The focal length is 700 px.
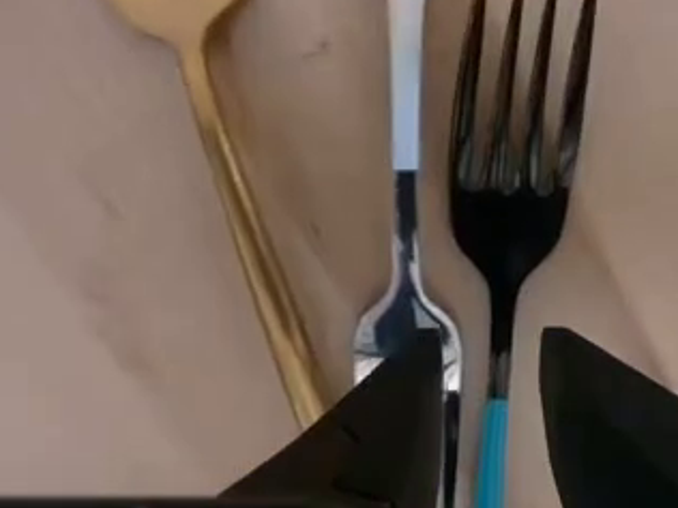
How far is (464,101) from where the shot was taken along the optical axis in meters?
0.114

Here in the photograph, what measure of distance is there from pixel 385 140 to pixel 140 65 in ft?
0.141

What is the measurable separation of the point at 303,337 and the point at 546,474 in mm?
54

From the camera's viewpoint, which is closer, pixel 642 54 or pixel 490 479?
pixel 642 54

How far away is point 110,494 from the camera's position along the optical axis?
14.8 cm

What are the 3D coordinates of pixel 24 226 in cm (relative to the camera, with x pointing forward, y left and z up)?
(13.4, 5.6, 0.5)

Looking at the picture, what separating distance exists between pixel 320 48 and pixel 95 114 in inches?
1.61

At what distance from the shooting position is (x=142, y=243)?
5.17 inches

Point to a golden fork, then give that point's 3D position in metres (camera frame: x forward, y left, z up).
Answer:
[194, 37], at (0.116, 0.023, 0.035)

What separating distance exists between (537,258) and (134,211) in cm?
7.2

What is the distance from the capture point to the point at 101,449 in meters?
0.145

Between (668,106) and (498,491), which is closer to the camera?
(668,106)

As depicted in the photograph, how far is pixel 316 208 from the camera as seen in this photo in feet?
0.409

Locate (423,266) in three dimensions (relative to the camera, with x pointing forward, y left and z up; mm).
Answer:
(125, -16, -2)

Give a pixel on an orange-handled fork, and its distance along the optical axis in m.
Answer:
(406, 37), 0.111 m

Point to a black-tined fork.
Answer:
[509, 185]

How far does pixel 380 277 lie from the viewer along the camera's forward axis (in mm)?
127

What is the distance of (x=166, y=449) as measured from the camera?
0.143m

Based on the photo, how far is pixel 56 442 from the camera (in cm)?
14.6
